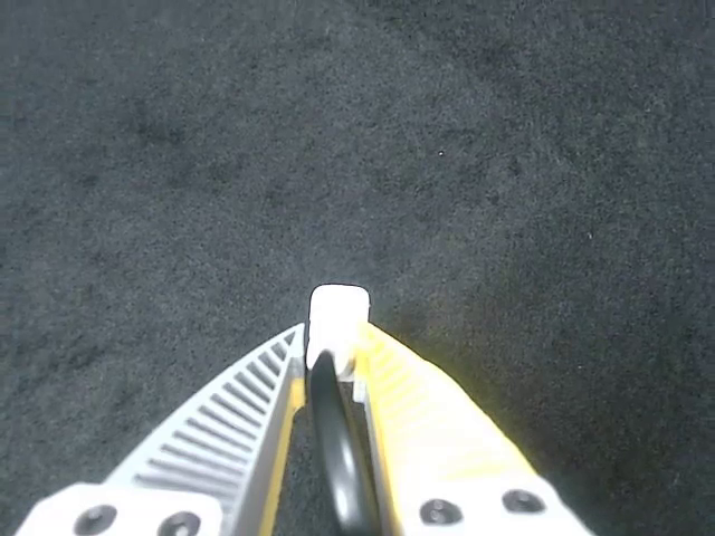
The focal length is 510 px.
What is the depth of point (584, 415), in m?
0.171
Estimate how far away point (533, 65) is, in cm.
19.4
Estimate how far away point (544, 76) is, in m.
0.193
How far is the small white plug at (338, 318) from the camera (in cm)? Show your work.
Real span: about 2.0 cm
Opposite edges: (335, 358), (341, 285)
Span in pixels = sqrt((341 - 335)^2 + (358 - 285)^2) = 73 px
Depth = focal length * real span / span in pixels = 510 * 2.0 / 73 = 14.0 cm
